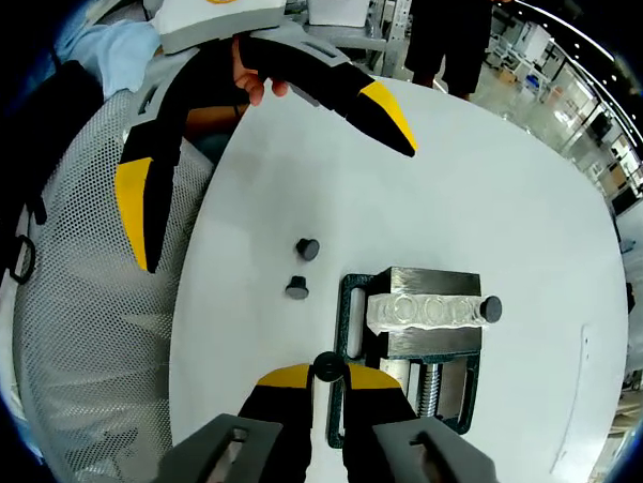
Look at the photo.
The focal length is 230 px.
Estimate the real-world distance between the point at x=507, y=259 and the point at x=186, y=370.
A. 78.7 cm
B. 35.9 cm
=> B. 35.9 cm
Which is farther out, the point at x=411, y=402 or the point at x=250, y=138?
A. the point at x=411, y=402
B. the point at x=250, y=138
=> B. the point at x=250, y=138
In three-dimensional space, how far apart are the point at x=504, y=136 and the point at x=383, y=76?
A. 121.8 cm
B. 62.2 cm
=> B. 62.2 cm
Say the depth of the point at x=186, y=370.
A. 71.2 cm
B. 15.5 cm
C. 33.2 cm
=> B. 15.5 cm
